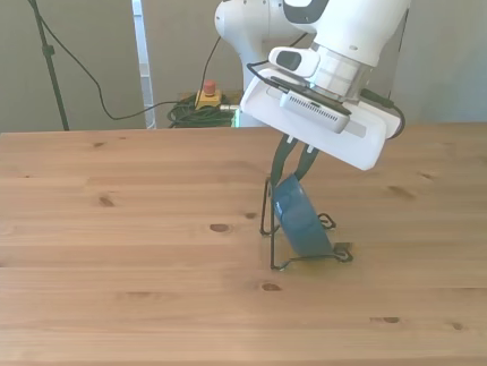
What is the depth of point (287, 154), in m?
0.627
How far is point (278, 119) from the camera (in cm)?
61.3
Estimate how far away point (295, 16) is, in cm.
59.7
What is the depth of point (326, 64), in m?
0.548
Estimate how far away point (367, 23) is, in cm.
52.0
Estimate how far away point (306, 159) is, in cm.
61.8
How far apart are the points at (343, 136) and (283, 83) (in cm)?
10.6
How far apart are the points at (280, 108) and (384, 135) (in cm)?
13.8
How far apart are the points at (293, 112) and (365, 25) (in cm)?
14.0
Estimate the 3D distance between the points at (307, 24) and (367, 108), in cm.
13.5
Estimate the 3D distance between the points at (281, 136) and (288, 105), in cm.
4.6
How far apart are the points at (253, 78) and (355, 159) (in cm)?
17.3
